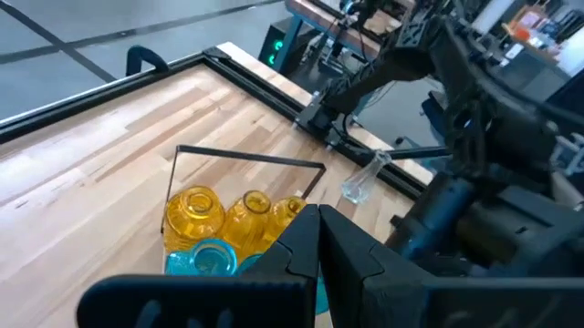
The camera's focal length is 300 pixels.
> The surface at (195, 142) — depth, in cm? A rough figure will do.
The surface at (195, 142) sits about 60 cm away.
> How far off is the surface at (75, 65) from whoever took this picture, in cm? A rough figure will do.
Its depth is about 185 cm.
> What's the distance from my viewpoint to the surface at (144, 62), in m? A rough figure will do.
Close to 0.70 m.
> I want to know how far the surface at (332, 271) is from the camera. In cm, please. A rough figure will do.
The surface at (332, 271) sits about 8 cm away.
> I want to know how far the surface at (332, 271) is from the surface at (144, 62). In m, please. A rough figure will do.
Somewhere around 0.77 m.
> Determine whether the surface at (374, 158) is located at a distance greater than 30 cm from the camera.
Yes
